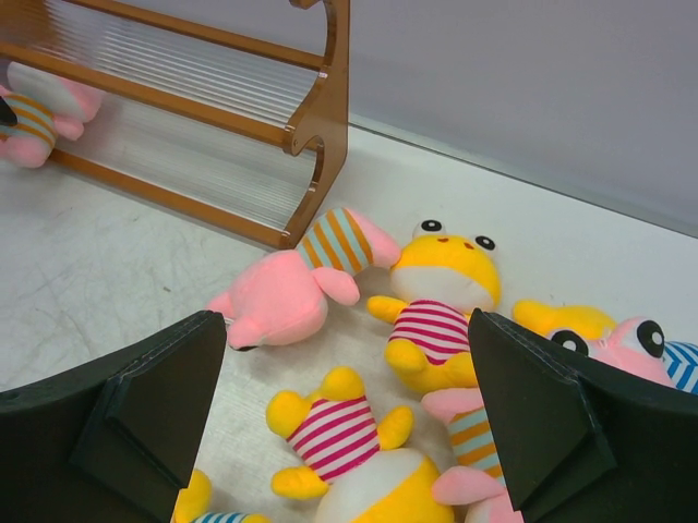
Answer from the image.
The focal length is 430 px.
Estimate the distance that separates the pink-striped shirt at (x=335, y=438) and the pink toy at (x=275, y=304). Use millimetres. 136 millimetres.
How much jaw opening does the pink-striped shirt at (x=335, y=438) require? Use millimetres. 74 millimetres.
